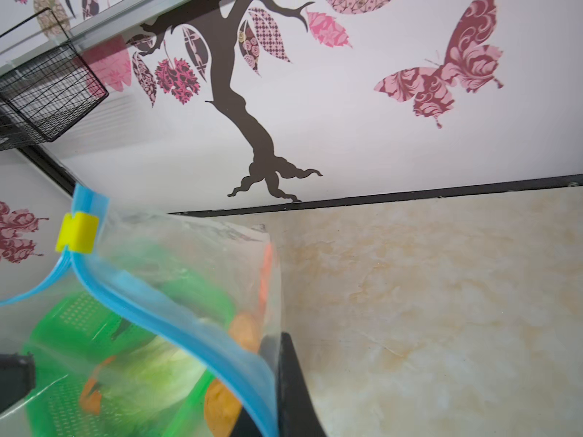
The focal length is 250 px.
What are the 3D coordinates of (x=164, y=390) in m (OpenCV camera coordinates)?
(-0.170, 0.215, 0.326)

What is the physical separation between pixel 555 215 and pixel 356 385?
395 mm

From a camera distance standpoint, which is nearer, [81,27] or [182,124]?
[81,27]

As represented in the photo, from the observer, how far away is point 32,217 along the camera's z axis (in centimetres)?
59.5

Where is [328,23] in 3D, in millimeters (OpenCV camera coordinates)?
(54, -276, 361)

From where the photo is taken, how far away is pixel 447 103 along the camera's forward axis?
1.396 ft

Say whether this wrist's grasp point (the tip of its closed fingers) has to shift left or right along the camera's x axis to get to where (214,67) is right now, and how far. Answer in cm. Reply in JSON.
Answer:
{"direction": "left", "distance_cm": 13.3}

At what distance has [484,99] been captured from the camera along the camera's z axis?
0.416 m

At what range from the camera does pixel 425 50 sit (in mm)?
376

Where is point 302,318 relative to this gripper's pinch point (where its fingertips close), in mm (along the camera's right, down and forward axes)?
(24, 106, 317)

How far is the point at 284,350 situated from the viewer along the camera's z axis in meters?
0.087

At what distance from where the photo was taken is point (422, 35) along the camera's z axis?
36.3 centimetres

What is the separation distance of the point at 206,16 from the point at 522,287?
595 mm

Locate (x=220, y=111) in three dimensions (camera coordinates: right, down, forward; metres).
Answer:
(-0.147, -0.206, 0.485)

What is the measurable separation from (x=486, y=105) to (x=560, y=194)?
182mm

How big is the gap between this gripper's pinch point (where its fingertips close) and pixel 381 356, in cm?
31.7

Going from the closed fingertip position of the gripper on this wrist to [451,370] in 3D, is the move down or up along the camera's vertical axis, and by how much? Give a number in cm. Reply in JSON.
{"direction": "down", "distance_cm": 12.9}

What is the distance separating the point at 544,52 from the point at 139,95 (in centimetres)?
68.3

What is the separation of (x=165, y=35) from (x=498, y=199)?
63.8 cm

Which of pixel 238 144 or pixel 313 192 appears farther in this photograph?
pixel 313 192

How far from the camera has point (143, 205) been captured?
2.345ft

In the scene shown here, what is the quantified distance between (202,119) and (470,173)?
21.57 inches

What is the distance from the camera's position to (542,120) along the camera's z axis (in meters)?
0.423

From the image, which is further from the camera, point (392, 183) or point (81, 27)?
point (392, 183)

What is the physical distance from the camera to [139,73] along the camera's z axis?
17.46 inches
